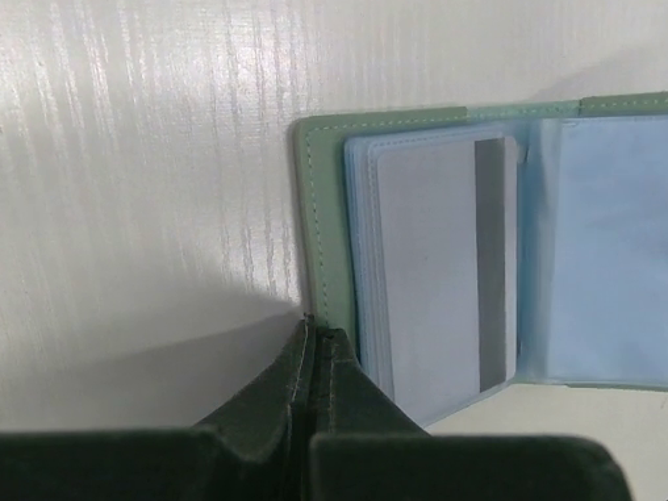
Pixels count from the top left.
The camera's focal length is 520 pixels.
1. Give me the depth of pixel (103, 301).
12.3 cm
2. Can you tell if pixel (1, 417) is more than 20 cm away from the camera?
no
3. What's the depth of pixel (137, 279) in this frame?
12.6 cm
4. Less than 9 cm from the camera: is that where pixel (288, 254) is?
no
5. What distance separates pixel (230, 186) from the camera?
13.3 cm
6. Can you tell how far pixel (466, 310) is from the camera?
16.0 cm
